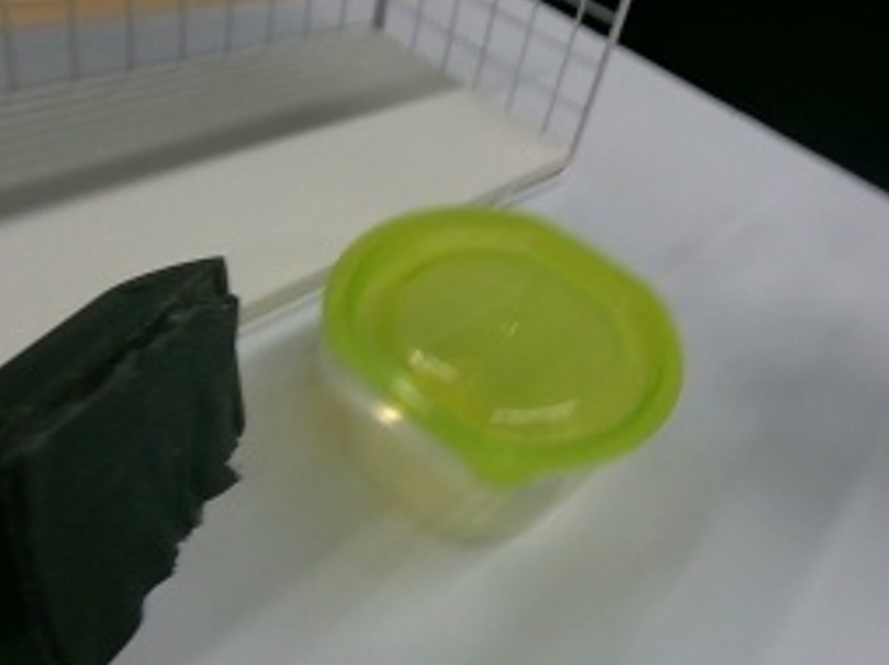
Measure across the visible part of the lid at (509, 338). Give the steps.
Real size ≈ 10.0 cm
Opposite edges: (373, 232), (638, 439)
Size in the image = √((638 - 373)² + (439 - 232)²) = 336 px
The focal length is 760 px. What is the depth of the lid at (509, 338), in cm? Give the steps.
Depth = focal length × real size / size in the image = 760 × 10.0 / 336 = 22.6 cm
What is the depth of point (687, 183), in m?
0.45
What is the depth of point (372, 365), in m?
0.19
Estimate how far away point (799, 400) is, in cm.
32.6
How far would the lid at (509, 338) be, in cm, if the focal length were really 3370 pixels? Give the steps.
Depth = focal length × real size / size in the image = 3370 × 10.0 / 336 = 100.3 cm
